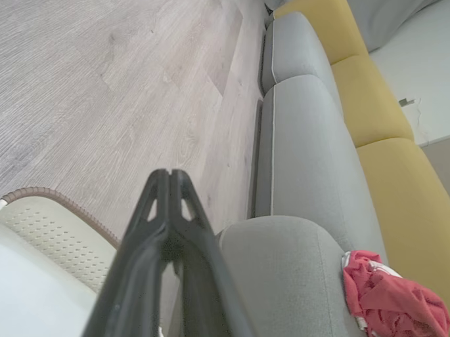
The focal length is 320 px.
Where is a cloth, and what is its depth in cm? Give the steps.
Location: (400, 313)
Endpoints: (358, 322), (428, 289)
Span in the image = sqrt((428 - 358)^2 + (322 - 289)^2) = 77 px
True span: about 13.0 cm
Depth = focal length * true span / span in the image = 320 * 13.0 / 77 = 54.0 cm
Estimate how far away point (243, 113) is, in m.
1.614
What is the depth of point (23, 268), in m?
0.434
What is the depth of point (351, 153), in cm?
147.3
